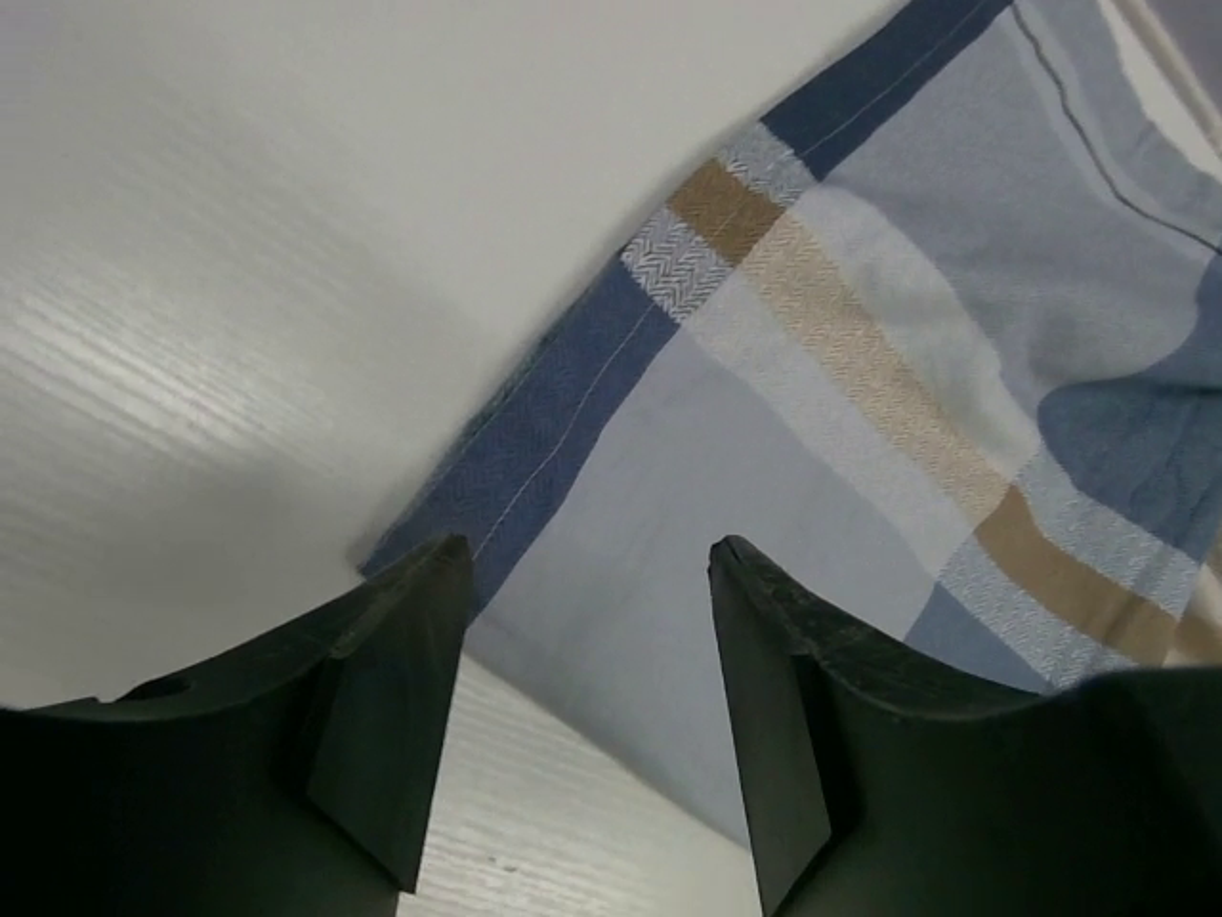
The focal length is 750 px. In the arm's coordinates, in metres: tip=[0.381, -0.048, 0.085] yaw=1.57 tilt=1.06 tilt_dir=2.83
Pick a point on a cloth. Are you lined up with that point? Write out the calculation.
Cloth: at (902, 348)
Spot straight below the gripper: (482, 546)
Gap right in the picture ≈ 0.163 m
Gap up in the picture ≈ 0.073 m
Picture right, in the arm's axes = (cos(yaw), sin(yaw)) = (cos(1.57), sin(1.57)) = (0.001, 1.000)
Picture up, in the arm's axes = (-sin(yaw), cos(yaw)) = (-1.000, 0.001)
Move = gap right × picture right + gap up × picture up = 0.163 × (0.001, 1.000) + 0.073 × (-1.000, 0.001) = (-0.073, 0.163) m
New position = tip + move = (0.381, -0.048) + (-0.073, 0.163) = (0.308, 0.115) m
Distance to move = √((-0.073)² + 0.163²) = 0.179 m
Lined up (within 0.02 m)? 0.179 ≥ 0.02, so no
